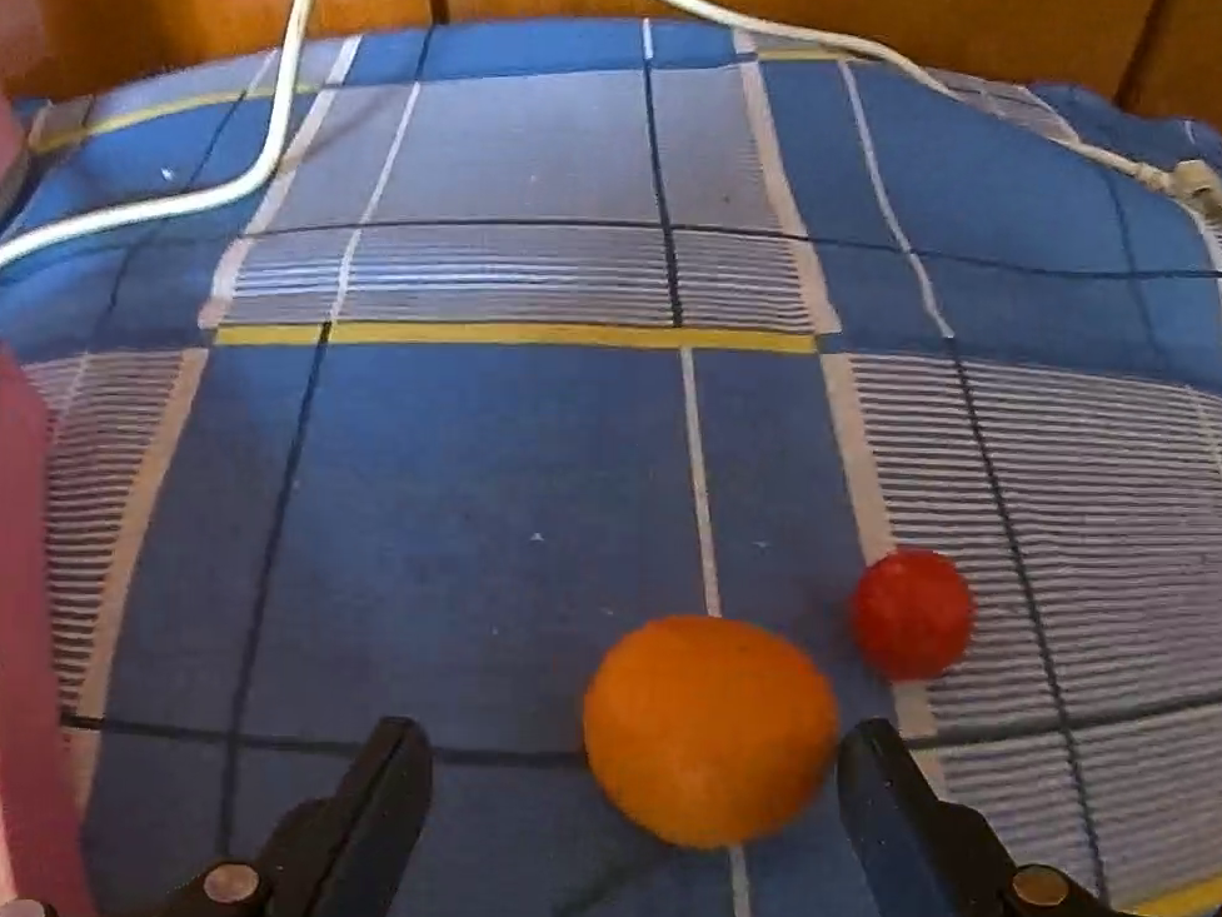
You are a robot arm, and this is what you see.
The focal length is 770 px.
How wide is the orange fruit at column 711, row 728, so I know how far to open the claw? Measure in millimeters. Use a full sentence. For the orange fruit at column 711, row 728, the width is 39 mm.
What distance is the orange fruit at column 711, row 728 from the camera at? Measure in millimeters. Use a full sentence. The camera is separated from the orange fruit at column 711, row 728 by 109 mm.
